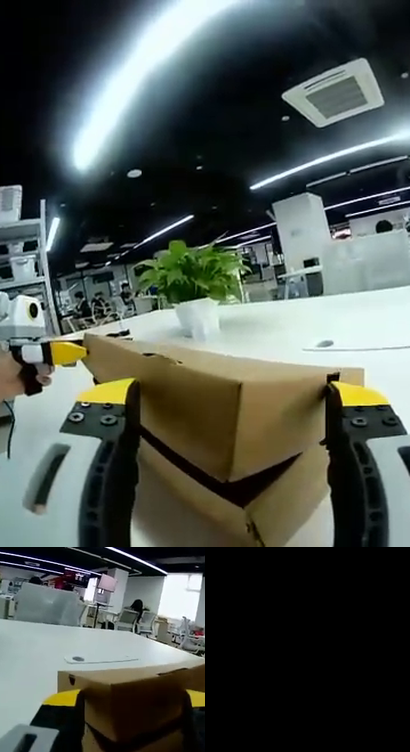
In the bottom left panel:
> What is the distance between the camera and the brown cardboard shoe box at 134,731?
10.6 cm
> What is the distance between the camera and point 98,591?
377.0 cm
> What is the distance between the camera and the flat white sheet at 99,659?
57.1 cm
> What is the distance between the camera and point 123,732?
10.3 cm
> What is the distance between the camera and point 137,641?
101.1 cm
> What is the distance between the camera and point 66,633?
87.0 cm
